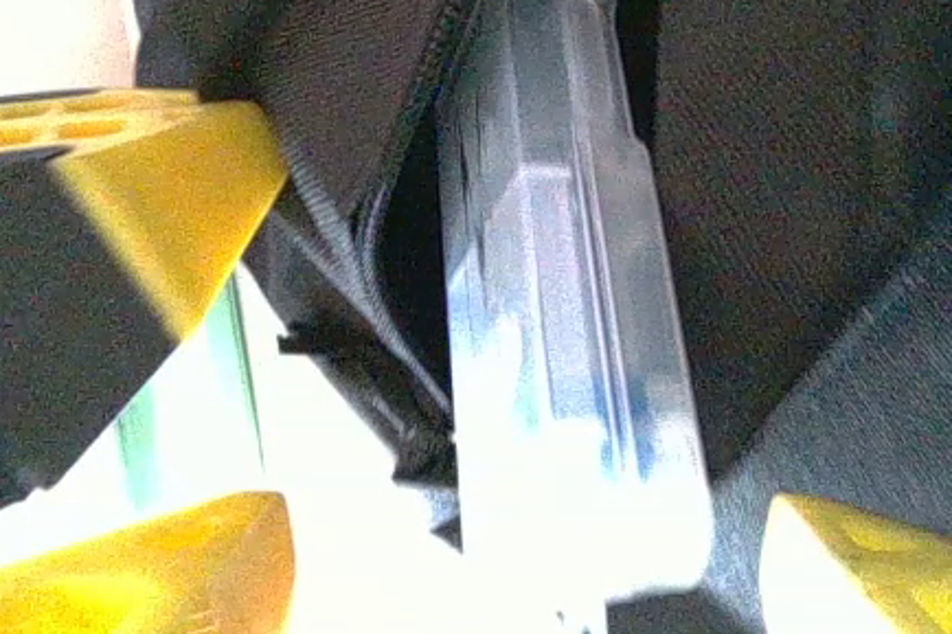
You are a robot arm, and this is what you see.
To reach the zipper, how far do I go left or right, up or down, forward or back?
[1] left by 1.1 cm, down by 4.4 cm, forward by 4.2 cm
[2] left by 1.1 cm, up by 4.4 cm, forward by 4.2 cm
2

